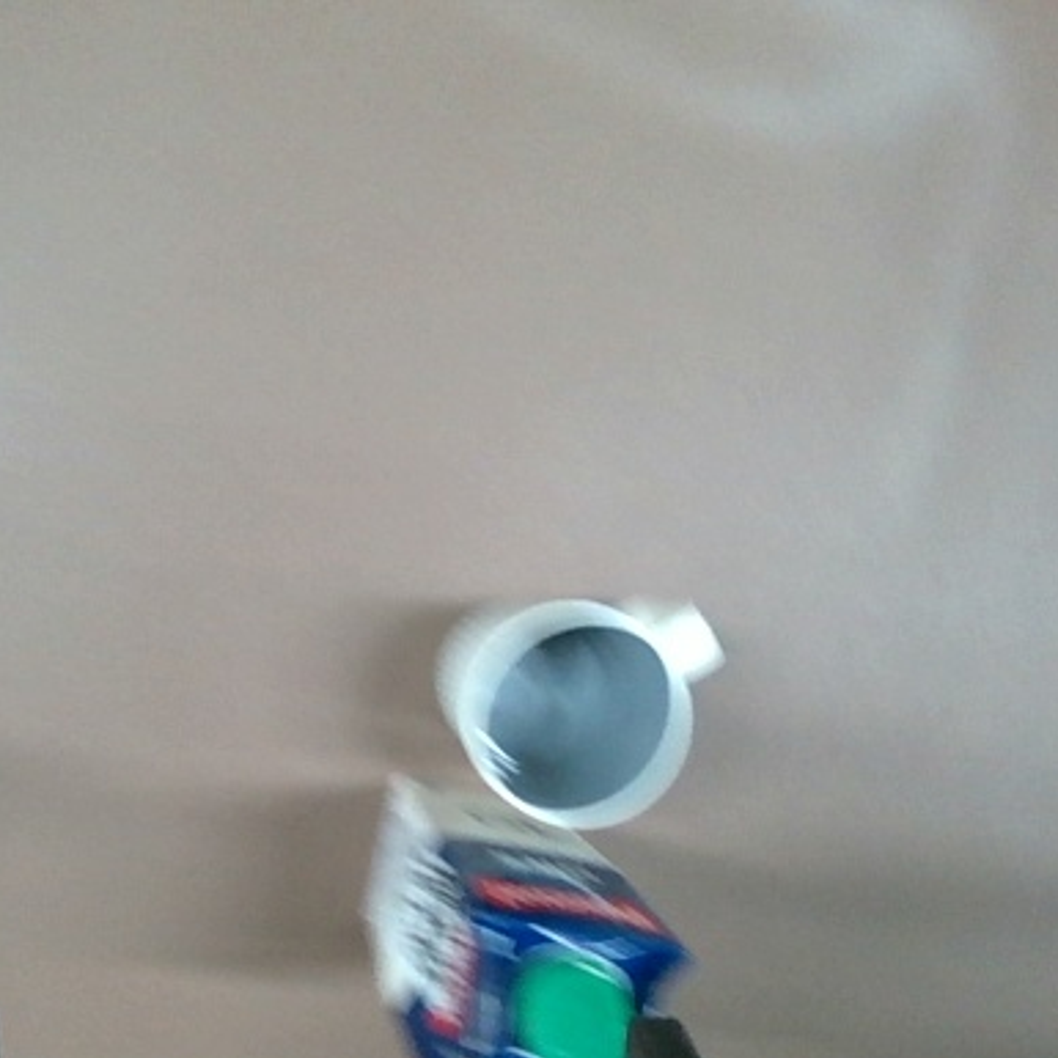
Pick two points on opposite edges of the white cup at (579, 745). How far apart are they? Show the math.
Real size: about 8.7 cm
Edges: (579, 600), (579, 828)
Size in pixels = 828 - 600 = 228 px
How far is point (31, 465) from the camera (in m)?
0.463
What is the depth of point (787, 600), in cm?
49.6
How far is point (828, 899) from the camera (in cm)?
51.3
